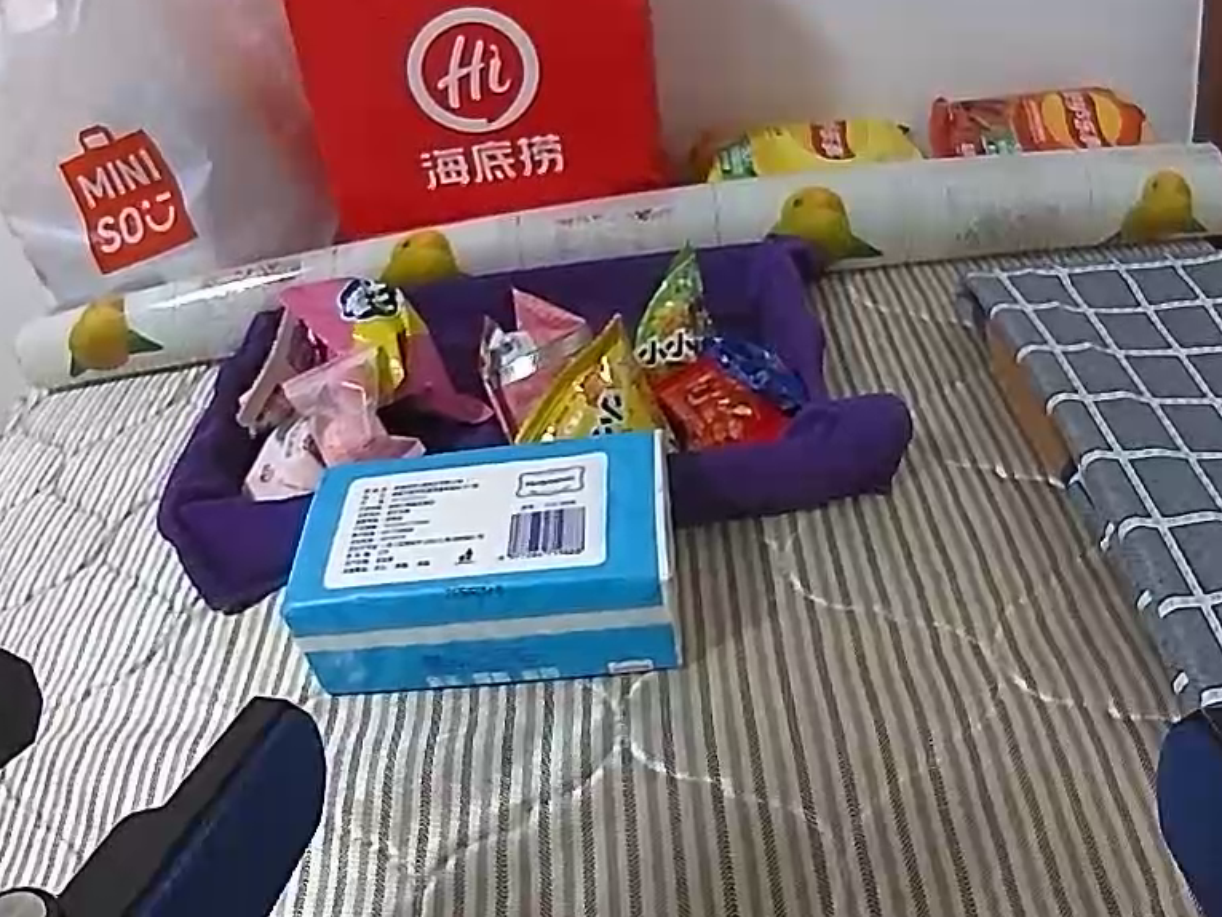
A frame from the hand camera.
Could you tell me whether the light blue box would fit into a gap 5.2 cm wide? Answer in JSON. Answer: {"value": false}
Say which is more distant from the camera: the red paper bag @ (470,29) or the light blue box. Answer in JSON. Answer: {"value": "red paper bag"}
